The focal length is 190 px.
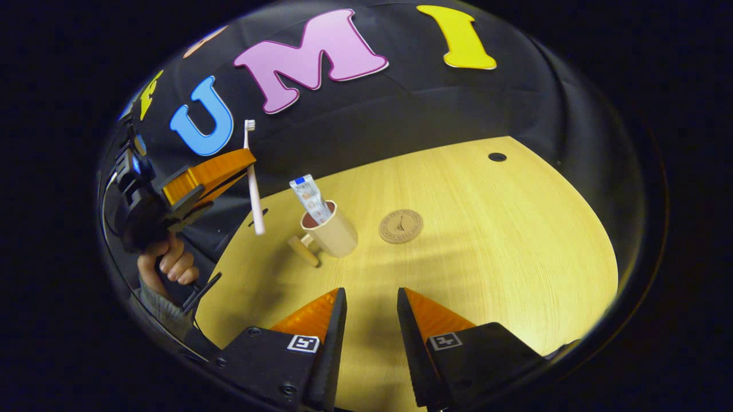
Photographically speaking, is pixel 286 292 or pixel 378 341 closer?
pixel 378 341

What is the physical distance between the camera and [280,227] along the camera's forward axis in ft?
1.78

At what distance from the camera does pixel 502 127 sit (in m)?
0.44

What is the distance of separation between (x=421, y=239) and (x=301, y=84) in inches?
20.28

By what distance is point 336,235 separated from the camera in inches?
13.29

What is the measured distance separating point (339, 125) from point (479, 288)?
0.55m

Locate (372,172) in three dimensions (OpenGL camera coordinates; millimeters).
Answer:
(16, 136, -567)

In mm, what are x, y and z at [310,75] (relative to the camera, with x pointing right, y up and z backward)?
(-147, 395, -333)

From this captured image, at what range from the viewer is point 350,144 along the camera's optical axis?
547 mm

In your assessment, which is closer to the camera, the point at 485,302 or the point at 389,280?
the point at 485,302

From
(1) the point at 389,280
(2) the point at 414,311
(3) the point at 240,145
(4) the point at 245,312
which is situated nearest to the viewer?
(2) the point at 414,311

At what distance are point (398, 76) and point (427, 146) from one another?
27.7 centimetres

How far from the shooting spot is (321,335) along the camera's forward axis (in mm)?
80

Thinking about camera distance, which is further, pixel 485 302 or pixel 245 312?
pixel 245 312

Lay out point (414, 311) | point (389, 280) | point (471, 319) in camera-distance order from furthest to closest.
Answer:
point (389, 280), point (471, 319), point (414, 311)

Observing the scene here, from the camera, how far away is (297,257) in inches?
16.09

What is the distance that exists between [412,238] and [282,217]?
459 millimetres

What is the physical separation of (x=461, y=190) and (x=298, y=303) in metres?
0.44

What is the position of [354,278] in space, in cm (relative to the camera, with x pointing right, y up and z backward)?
(-2.3, -13.9, -30.9)

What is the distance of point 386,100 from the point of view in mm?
417

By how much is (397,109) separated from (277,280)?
60.1 centimetres

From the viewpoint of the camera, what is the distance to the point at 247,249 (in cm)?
54.1

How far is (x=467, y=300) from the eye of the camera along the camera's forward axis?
0.20m
